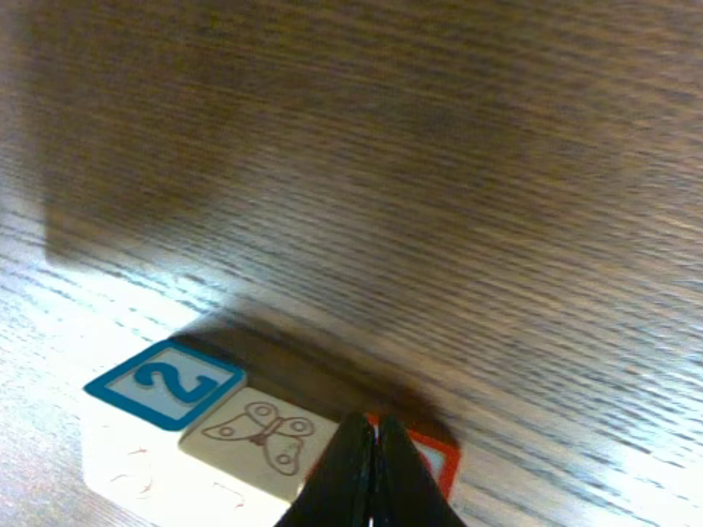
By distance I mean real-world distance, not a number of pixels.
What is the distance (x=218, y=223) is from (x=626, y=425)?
0.349 ft

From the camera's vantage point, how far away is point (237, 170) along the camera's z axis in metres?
0.118

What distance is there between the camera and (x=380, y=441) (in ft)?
0.260

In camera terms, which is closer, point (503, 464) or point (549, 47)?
point (549, 47)

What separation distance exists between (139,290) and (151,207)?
0.088ft

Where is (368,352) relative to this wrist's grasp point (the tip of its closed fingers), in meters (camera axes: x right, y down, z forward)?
(0.001, -0.013, 0.023)

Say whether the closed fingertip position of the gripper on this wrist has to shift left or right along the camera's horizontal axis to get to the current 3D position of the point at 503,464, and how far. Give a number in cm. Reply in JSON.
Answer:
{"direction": "right", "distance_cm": 3.3}

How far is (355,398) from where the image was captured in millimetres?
123

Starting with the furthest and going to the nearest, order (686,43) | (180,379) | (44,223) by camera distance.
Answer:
(44,223), (180,379), (686,43)

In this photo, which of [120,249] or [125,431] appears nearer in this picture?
[125,431]

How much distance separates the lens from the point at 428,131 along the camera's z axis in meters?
0.098

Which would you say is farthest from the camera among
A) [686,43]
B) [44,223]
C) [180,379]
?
[44,223]

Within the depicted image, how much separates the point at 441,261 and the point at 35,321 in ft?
0.468

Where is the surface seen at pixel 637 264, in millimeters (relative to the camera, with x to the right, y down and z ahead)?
(56, 0, 90)

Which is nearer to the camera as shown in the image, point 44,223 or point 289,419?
point 289,419

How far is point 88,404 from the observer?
11.7 cm

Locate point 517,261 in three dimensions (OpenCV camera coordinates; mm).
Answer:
(35, 0, 98)

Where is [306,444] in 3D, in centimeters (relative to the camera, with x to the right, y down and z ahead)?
(-1.1, 4.4, 11.5)

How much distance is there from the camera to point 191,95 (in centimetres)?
11.8

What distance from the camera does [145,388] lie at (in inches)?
4.76

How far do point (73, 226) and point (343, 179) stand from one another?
0.090 metres

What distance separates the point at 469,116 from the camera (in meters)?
0.095

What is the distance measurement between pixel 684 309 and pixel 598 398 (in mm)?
26

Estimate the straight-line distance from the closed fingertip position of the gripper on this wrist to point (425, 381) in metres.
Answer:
0.025

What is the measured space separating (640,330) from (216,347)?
0.350 feet

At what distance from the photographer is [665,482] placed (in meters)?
0.099

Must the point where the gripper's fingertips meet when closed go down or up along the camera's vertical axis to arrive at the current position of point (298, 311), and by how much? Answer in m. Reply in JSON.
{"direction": "up", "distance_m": 0.022}
